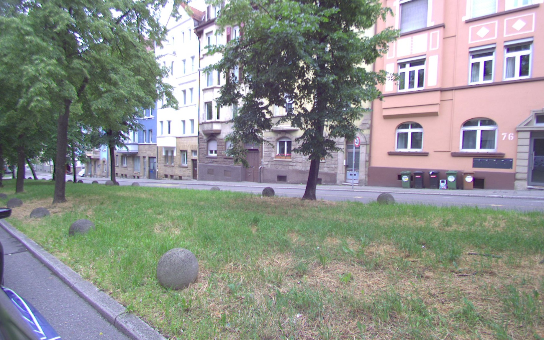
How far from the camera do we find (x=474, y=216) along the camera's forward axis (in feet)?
19.7

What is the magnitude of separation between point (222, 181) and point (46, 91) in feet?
67.3

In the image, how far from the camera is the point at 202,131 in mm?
28418

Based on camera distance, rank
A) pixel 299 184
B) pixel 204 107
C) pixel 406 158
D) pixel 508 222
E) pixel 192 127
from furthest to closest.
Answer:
pixel 192 127
pixel 204 107
pixel 299 184
pixel 406 158
pixel 508 222

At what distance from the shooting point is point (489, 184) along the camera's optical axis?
14319 millimetres

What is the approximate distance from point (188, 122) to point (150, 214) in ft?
82.0

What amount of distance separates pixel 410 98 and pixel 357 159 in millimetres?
4683

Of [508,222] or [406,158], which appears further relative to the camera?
[406,158]

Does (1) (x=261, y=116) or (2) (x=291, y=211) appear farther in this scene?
(1) (x=261, y=116)

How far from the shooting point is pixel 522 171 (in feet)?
44.7

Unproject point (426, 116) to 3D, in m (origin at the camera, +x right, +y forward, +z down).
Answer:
(8.34, 16.11, -2.80)

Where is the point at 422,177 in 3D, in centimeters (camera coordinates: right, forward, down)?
(794, 1583, 40)

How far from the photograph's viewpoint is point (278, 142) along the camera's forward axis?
23386 mm

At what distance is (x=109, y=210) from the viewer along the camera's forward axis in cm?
842

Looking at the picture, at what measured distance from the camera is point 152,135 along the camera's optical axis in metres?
36.3

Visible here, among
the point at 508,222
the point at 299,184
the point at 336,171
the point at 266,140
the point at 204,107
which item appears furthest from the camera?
the point at 204,107

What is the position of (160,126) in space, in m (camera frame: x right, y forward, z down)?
(-12.82, 33.26, -4.87)

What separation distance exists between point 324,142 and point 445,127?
11.0 m

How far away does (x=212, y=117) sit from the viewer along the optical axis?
30.5m

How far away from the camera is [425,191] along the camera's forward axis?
14.6m

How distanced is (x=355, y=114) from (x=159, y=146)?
29570 millimetres

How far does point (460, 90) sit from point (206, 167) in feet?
70.2

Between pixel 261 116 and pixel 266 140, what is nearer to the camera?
pixel 261 116
